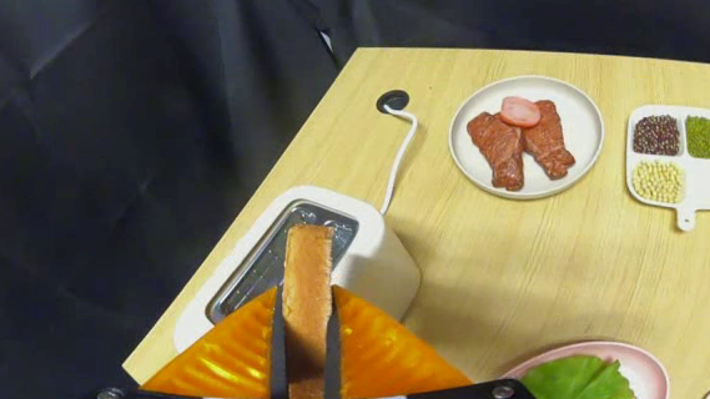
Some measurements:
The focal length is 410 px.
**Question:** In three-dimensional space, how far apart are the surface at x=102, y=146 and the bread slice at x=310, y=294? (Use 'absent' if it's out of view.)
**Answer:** 78.6 cm

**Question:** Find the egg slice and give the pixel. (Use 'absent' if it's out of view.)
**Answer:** absent

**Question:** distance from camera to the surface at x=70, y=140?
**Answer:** 66.6 cm

